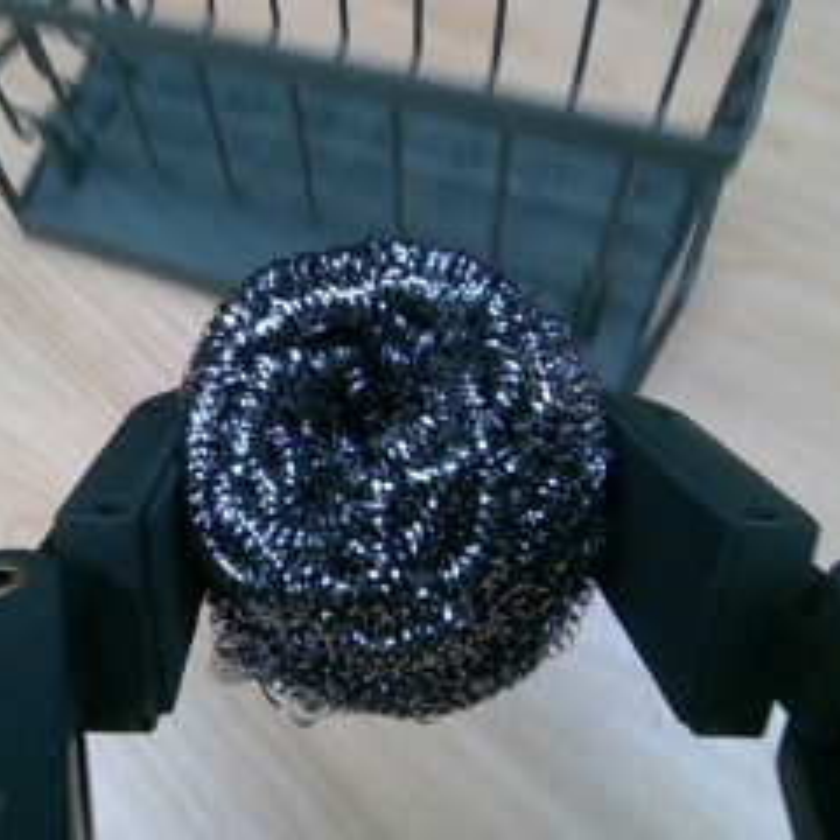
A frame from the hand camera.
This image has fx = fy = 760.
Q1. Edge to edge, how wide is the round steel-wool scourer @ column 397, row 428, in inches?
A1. Somewhere near 1.9 in.

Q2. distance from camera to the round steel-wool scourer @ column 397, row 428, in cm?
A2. About 8.4 cm.

